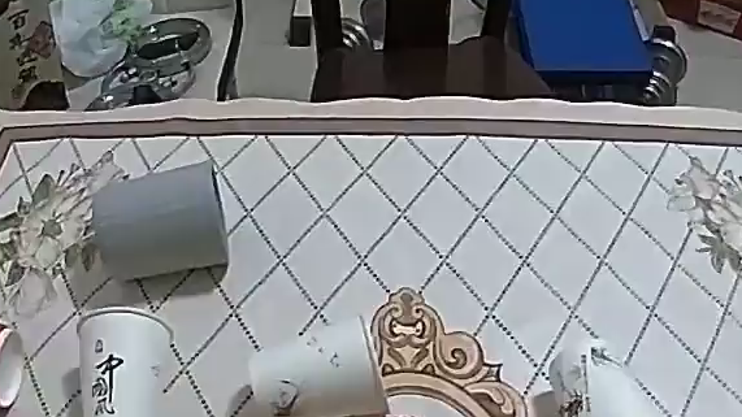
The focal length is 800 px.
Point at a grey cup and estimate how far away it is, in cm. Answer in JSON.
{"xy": [159, 222], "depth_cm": 59.7}
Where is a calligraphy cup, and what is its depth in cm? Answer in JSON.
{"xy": [124, 346], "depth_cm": 53.0}
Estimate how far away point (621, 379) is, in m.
0.548
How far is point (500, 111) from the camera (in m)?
0.816
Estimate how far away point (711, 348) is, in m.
0.645
